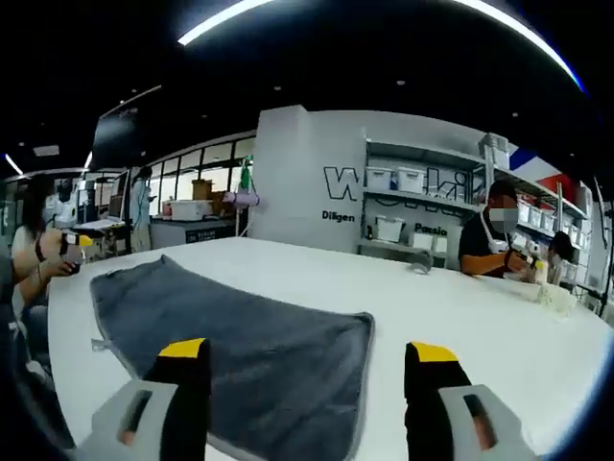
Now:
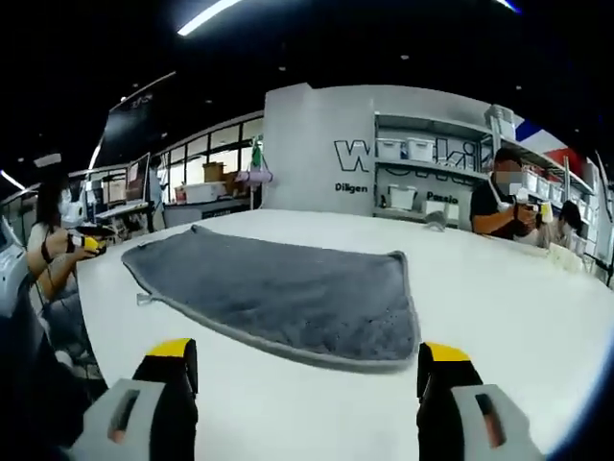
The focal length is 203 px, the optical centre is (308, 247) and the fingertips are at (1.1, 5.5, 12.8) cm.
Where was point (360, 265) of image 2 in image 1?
[322, 331]
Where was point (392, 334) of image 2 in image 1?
[327, 439]
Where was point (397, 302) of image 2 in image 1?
[345, 392]
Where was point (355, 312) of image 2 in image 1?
[296, 402]
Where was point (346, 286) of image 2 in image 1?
[296, 363]
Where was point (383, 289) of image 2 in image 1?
[337, 369]
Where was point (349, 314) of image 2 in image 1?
[288, 404]
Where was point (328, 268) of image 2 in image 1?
[286, 332]
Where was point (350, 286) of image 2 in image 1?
[303, 361]
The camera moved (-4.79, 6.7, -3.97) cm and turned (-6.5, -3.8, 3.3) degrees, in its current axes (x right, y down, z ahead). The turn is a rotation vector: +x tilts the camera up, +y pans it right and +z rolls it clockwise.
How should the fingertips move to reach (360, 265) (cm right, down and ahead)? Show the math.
Match in image 1: (322, 331)
Lens distortion: too large to triangulate
Depth ≈ 37.1 cm
Right of the camera ≈ 9.8 cm
Down from the camera ≈ 3.4 cm
From the fingertips = (right, down, depth) - fingertips = (9.8, 3.4, 37.1) - (1.1, 5.5, 12.8) = (8.7, -2.1, 24.3) cm
Is that point where the fingertips would close? no
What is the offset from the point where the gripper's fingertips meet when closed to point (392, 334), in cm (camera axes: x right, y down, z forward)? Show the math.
Match in image 1: (327, 439)
Lens distortion: too large to triangulate
Depth ≈ 18.6 cm
Right of the camera ≈ 8.9 cm
Down from the camera ≈ 9.2 cm
From the fingertips = (right, down, depth) - fingertips = (8.9, 9.2, 18.6) - (1.1, 5.5, 12.8) = (7.8, 3.7, 5.8) cm
Is that point where the fingertips would close? no
